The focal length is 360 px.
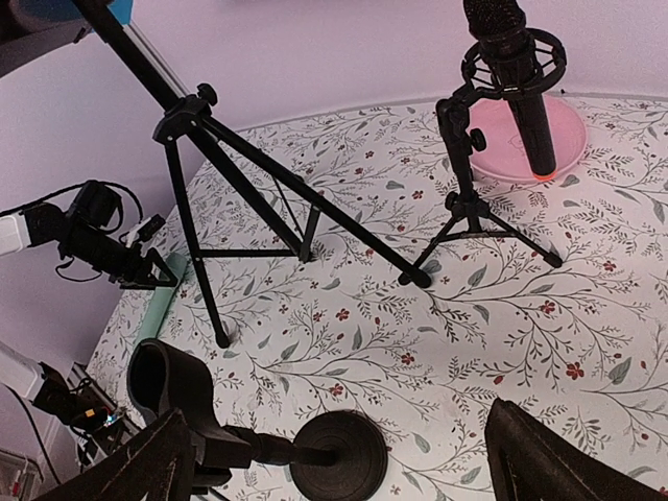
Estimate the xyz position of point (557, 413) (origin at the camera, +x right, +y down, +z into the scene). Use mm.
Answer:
(210, 156, 265)

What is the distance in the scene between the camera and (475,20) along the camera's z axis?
0.22 metres

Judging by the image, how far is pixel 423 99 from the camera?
622 mm

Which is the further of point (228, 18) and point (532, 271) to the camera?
point (228, 18)

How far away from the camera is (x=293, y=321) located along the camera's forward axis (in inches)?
18.31

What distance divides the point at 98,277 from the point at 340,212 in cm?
68.4

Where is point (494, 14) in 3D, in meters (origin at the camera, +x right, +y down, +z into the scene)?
(0.120, -0.177, 0.210)

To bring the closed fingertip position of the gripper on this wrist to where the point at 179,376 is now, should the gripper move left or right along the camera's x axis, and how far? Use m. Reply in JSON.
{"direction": "left", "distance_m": 0.092}

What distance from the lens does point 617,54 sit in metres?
0.39

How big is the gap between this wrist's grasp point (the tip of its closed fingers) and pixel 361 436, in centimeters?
27.2

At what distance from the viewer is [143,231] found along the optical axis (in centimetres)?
56.0

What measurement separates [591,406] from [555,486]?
28.9 centimetres

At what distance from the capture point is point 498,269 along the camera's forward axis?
1.242 feet

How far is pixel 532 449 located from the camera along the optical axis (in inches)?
2.70

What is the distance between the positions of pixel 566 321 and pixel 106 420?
0.71 meters

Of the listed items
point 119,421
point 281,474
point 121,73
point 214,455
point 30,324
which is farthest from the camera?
point 121,73

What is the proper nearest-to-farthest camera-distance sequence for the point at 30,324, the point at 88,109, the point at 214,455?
the point at 214,455
the point at 30,324
the point at 88,109

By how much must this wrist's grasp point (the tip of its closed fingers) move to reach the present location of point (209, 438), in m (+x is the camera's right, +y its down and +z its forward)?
(-0.063, 0.041, 0.056)

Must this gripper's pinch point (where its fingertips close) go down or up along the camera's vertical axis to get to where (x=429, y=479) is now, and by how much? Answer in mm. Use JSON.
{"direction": "down", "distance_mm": 170}

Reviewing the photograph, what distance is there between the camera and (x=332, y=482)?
0.31 meters

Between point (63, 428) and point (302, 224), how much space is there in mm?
698

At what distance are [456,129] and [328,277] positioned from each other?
275mm

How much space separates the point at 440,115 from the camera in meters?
0.27

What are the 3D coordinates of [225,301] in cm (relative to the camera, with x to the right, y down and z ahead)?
(-17.5, 8.4, 54.5)

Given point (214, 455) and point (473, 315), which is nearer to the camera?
point (214, 455)

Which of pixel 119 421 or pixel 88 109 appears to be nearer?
pixel 119 421

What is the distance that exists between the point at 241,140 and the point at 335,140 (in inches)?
14.62
